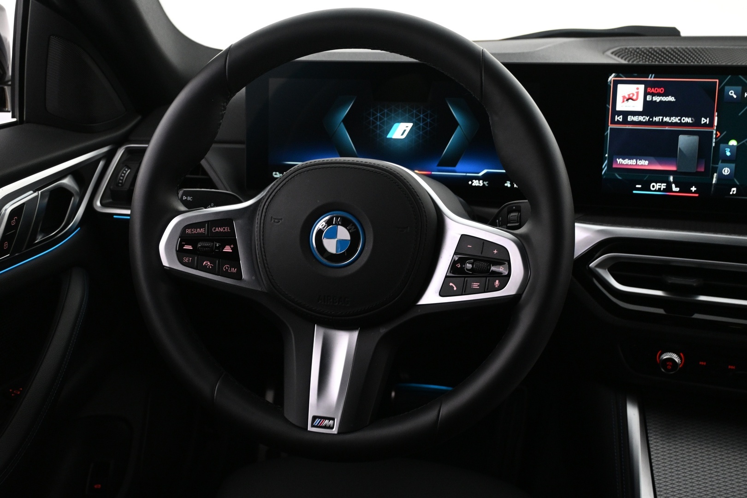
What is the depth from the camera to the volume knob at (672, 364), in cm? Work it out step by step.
Opposite edges: (657, 361), (683, 361)
Actual size across the line of sight ≈ 2.5 cm
Size in the image = 683 - 657 = 26 px
Focal length ≈ 870 px
Depth = focal length * actual size / size in the image = 870 * 2.5 / 26 = 83.7 cm
